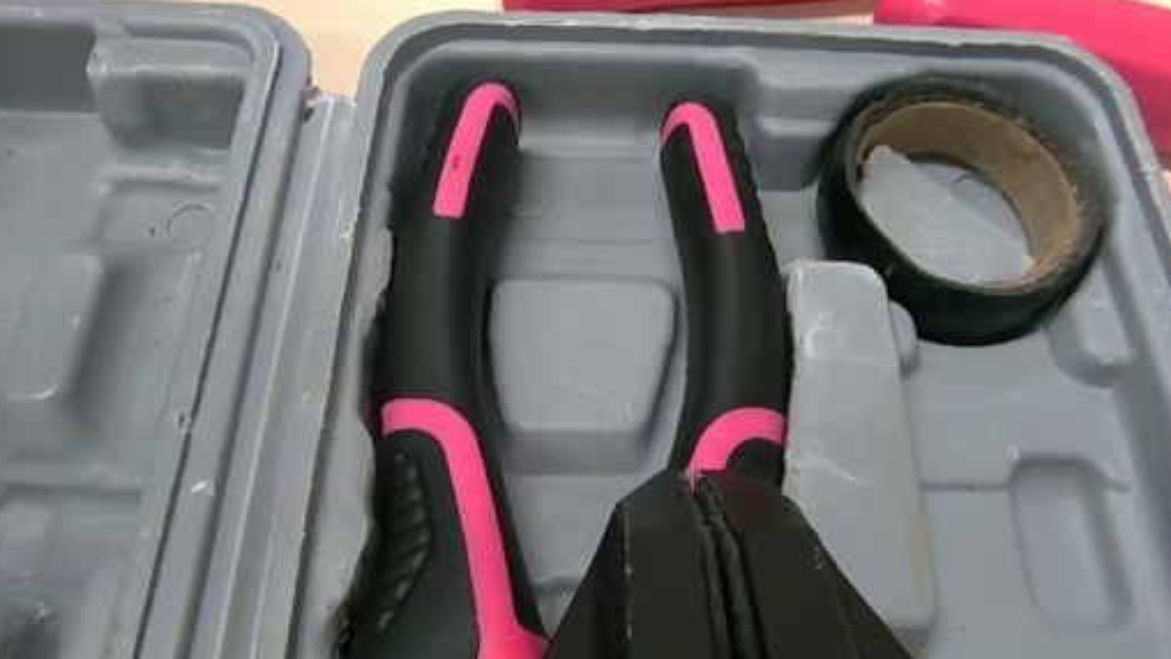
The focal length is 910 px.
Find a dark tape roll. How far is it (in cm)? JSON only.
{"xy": [941, 120], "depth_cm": 13.8}
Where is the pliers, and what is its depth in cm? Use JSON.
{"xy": [443, 630], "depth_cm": 9.3}
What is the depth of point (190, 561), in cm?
9.8
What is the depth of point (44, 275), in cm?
12.5
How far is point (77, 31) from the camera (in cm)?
12.9
